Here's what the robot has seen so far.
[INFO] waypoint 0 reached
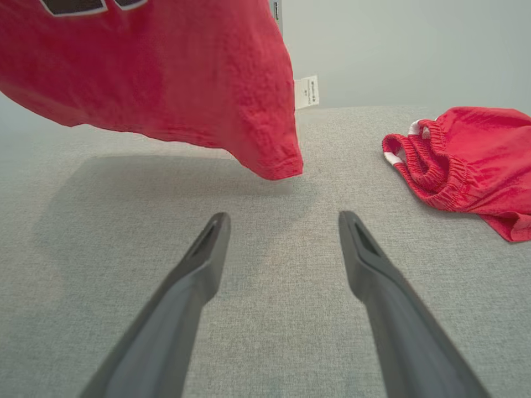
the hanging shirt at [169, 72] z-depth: 0.20 m
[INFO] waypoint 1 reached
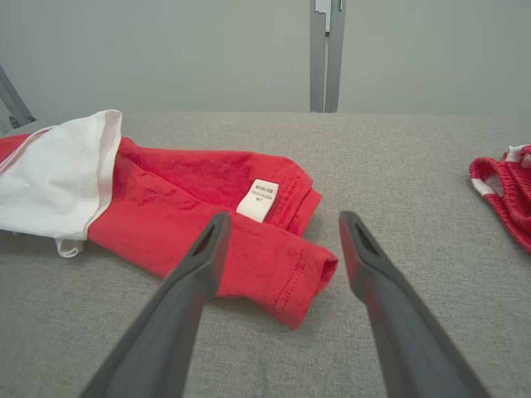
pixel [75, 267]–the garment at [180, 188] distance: 0.11 m
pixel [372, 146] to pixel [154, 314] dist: 0.33 m
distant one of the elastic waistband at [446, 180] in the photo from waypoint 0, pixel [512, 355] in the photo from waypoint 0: the elastic waistband at [446, 180] in the photo from waypoint 0
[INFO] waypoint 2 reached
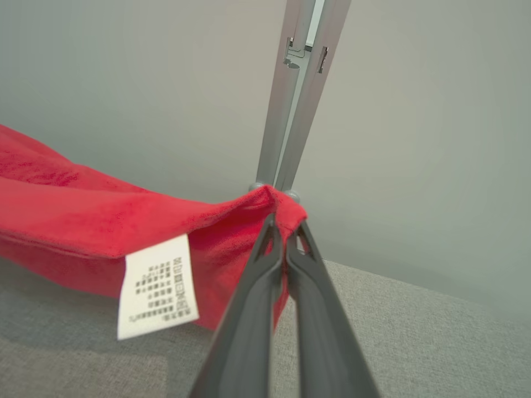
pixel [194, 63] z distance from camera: 0.44 m
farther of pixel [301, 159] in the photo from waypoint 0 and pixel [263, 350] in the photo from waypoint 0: pixel [301, 159] in the photo from waypoint 0
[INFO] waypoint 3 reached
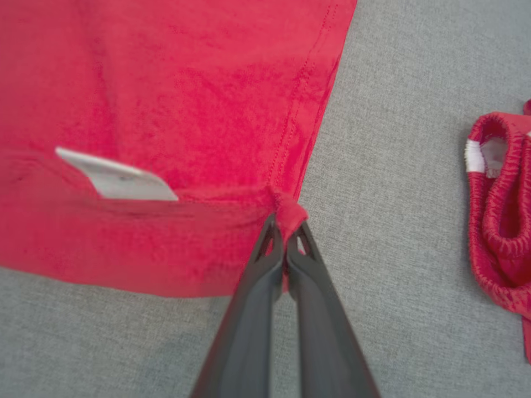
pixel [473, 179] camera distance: 0.17 m
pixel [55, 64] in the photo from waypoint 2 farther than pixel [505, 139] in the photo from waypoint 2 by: 0.09 m
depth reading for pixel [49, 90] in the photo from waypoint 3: 0.15 m
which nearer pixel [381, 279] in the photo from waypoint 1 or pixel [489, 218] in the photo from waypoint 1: pixel [381, 279] in the photo from waypoint 1
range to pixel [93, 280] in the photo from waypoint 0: 0.24 m
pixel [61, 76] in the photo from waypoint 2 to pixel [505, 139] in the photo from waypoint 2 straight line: 0.77 m
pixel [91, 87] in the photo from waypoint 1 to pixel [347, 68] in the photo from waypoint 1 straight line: 0.76 m
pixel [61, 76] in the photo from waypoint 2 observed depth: 0.51 m
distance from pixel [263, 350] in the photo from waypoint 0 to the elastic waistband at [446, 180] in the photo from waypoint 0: 0.22 m
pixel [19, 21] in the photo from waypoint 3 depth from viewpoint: 0.16 m
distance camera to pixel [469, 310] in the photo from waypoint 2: 0.28 m
